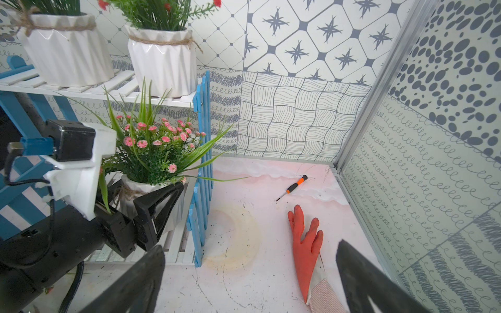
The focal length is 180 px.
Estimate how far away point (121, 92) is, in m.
0.26
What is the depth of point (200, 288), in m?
0.32
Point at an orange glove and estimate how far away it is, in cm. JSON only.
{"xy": [306, 249], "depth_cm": 37.2}
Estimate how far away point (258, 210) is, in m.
0.46
